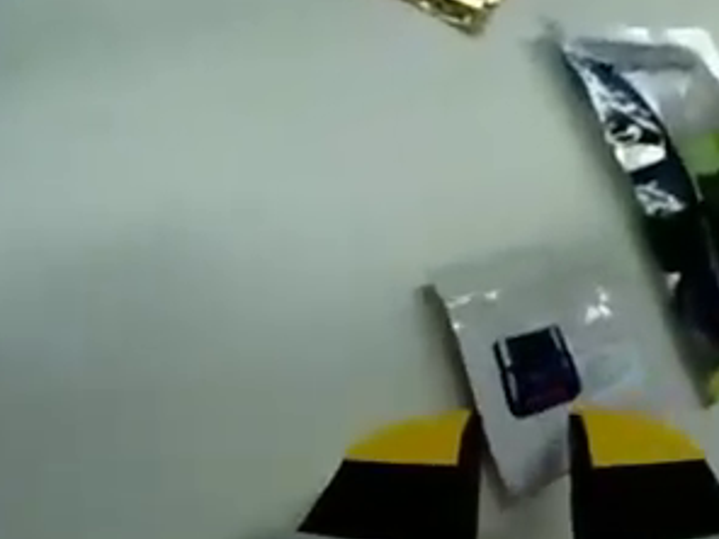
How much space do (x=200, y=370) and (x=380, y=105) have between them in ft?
0.320

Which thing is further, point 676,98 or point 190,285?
point 676,98

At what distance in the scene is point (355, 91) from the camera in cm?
16.1

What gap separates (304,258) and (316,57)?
0.070 m

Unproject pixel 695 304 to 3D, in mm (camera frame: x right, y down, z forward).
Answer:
(112, 16, 149)

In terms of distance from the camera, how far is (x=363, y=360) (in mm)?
133

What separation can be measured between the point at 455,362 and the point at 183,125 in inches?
4.11

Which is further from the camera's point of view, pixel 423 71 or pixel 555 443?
pixel 423 71

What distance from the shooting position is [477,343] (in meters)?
0.138

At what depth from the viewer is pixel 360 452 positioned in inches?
3.87

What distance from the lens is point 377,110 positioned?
16.0 cm

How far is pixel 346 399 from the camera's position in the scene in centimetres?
12.9

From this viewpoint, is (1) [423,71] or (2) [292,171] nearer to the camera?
(2) [292,171]

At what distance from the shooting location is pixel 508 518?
12.3cm

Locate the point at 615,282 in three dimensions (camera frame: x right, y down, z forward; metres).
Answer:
(0.081, 0.006, 0.151)

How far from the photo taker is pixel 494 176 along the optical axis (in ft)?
0.520

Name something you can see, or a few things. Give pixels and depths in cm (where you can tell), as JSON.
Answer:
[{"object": "white table", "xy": [98, 159], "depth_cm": 13.9}, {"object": "small clear sachet", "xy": [535, 360]}]

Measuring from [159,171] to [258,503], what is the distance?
0.092 meters
